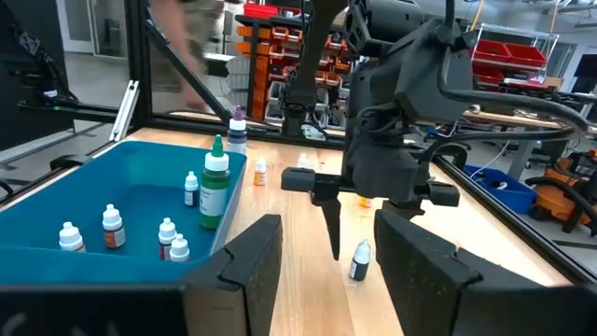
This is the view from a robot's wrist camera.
Q: By how much, and which way, is the white cap at 179,250 off to the side of the gripper?
A: 11.7 cm to the left.
Q: Where does the white cap at 179,250 lie vertically with respect to the gripper's line of approach, according to the wrist camera?
A: 10.4 cm down.
Q: Tell me if the small white-capped bottle at 115,238 is further right than the fingers.
A: No.
Q: Hand frame: the small white-capped bottle at 115,238's up/down offset from the tool axis?
A: 12.4 cm down.
Q: Along the approach direction, how far must the gripper still advance to reach the small white-capped bottle at 115,238?
A: 17.6 cm.
Q: What distance is the white cap at 179,250 from the camera at?
A: 26.4 cm.
